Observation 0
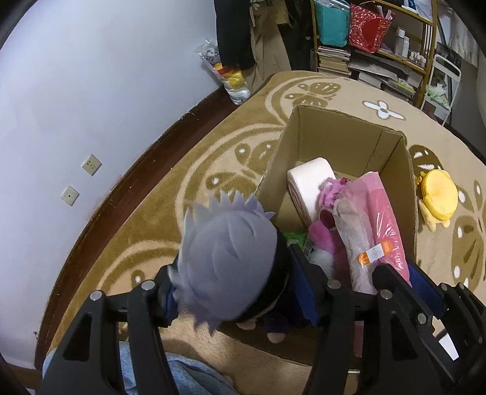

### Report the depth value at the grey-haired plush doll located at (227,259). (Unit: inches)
3.3

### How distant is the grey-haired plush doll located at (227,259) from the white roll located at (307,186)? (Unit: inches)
5.9

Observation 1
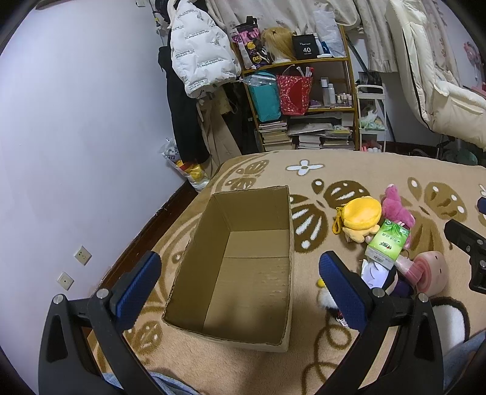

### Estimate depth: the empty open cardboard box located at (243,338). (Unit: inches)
8.8

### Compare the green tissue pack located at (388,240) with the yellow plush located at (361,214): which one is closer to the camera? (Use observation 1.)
green tissue pack

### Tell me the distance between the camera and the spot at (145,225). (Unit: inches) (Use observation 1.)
46.4

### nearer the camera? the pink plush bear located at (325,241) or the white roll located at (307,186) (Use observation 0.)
pink plush bear

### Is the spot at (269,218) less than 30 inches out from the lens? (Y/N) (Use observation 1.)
Y

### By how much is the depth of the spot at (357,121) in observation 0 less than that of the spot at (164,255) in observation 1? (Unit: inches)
9.7

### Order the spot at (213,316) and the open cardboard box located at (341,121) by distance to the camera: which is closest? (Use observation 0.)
spot at (213,316)

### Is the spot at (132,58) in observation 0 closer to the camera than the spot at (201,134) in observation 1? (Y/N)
Y

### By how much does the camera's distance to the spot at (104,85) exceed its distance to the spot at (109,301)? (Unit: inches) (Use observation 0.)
21.2

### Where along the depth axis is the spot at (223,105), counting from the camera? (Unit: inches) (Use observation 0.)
48.9

